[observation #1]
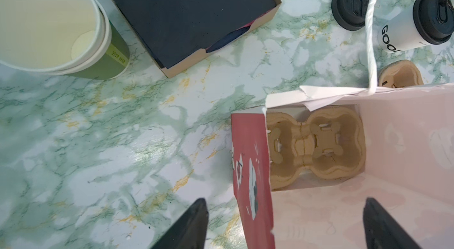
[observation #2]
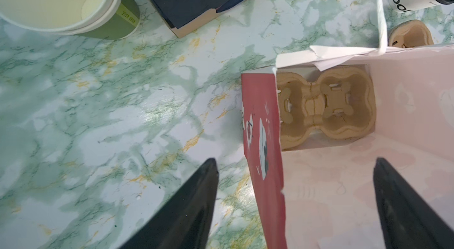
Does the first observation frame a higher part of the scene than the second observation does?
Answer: yes
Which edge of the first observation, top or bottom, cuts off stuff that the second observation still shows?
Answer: bottom
